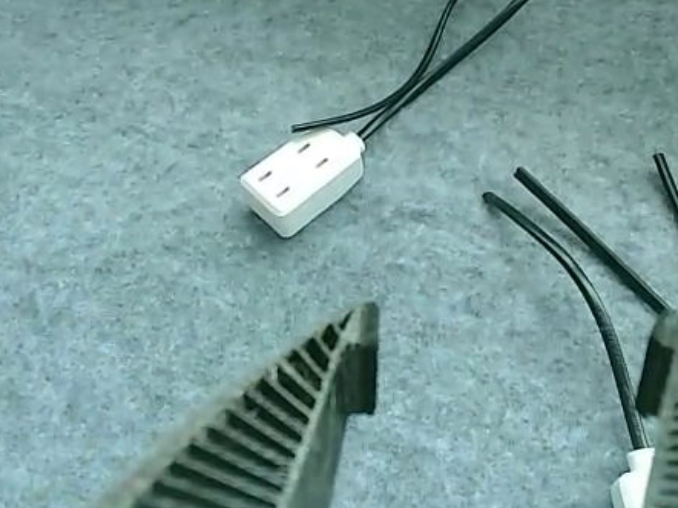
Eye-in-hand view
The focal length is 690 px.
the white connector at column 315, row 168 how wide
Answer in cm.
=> 3.4cm.
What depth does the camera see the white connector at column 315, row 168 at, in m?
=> 0.301m.
